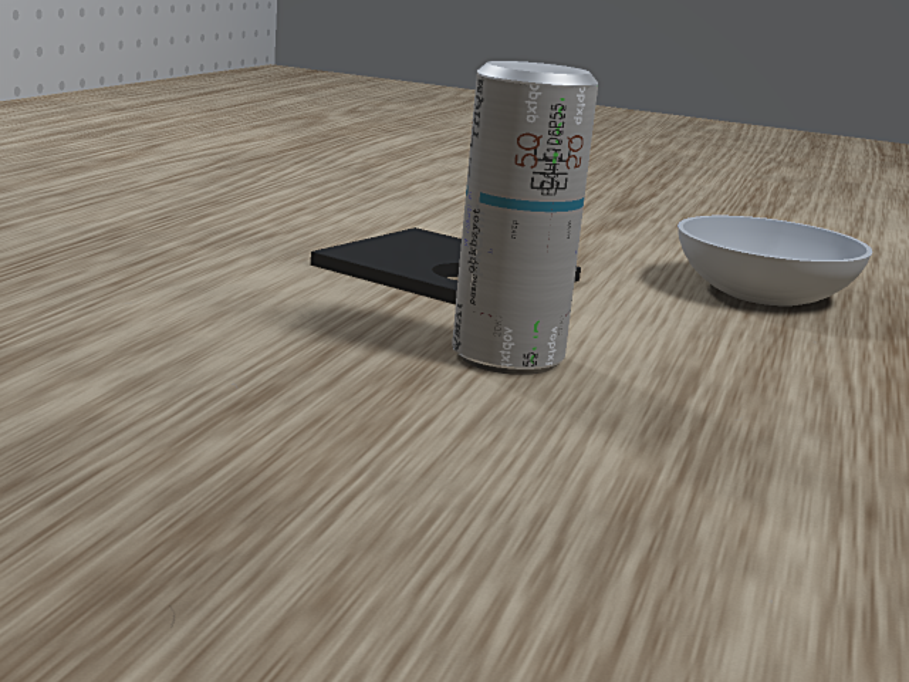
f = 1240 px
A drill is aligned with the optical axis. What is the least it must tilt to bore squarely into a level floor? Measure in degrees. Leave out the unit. 72
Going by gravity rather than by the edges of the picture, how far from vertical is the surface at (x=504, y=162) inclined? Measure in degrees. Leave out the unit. 0
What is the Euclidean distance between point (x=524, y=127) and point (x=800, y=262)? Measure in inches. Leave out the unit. 8.9
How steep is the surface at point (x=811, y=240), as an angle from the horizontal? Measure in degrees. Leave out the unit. 70
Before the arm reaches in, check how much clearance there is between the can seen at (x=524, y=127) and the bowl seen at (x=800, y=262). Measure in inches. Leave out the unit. 5.7
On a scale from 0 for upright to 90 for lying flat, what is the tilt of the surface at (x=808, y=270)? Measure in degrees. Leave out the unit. 17
